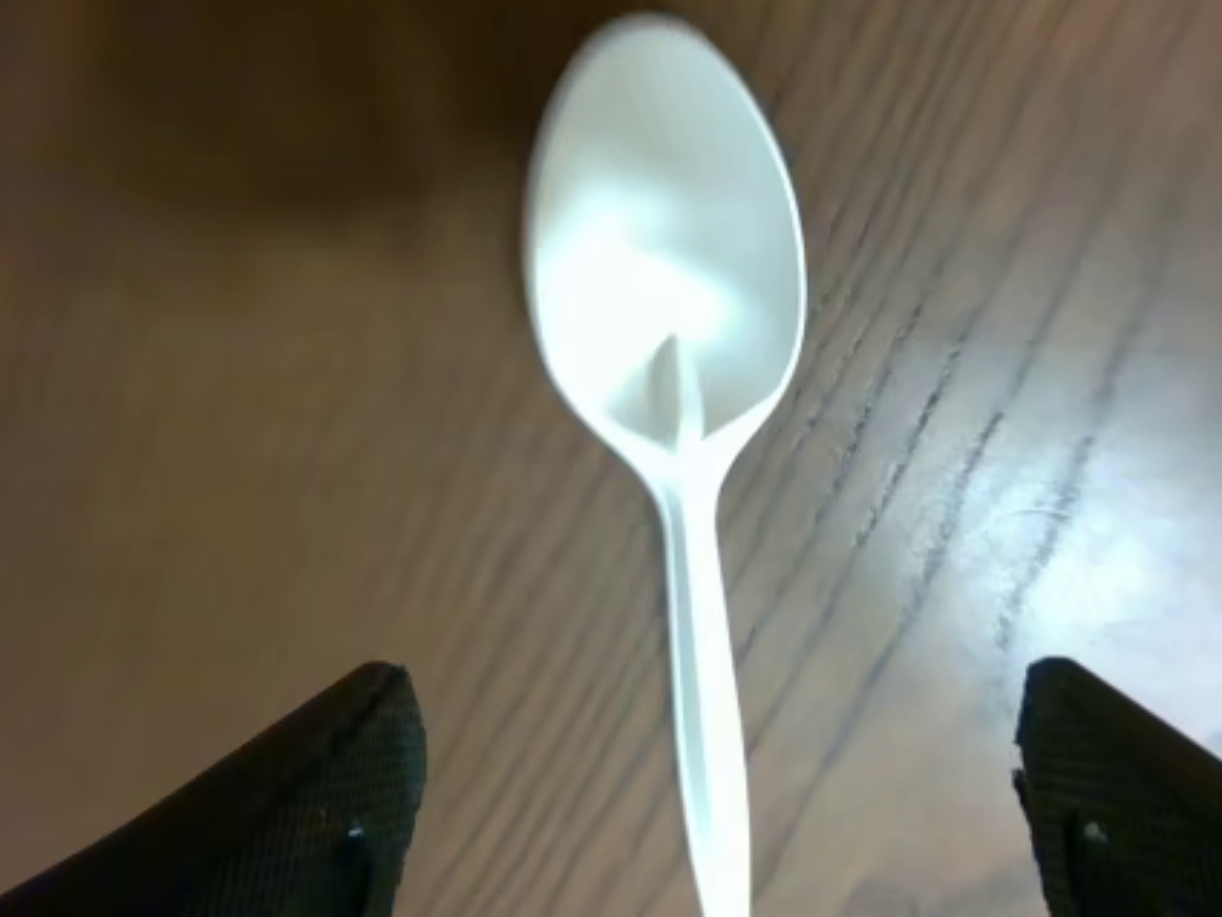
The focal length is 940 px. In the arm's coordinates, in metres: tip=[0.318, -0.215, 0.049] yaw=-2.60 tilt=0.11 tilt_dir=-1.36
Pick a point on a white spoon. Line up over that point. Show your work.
White spoon: at (664, 226)
Where the gripper would land: (691, 501)
Gap right in the image ≈ -0.004 m
Gap up in the image ≈ 0.044 m
Image right, in the arm's axes = (cos(yaw), sin(yaw)) = (cos(-2.60), sin(-2.60)) = (-0.857, -0.516)
Image up, in the arm's axes = (-sin(yaw), cos(yaw)) = (0.516, -0.857)
Move = gap right * image right + gap up * image up = -0.004 * (-0.857, -0.516) + 0.044 * (0.516, -0.857) = (0.026, -0.036) m
Target = tip + move = (0.318, -0.215) + (0.026, -0.036) = (0.344, -0.251) m
Length of the move = sqrt(0.026^2 + (-0.036)^2) = 0.044 m
Lined up before moving (within 0.02 m)? 0.044 >= 0.02, so no
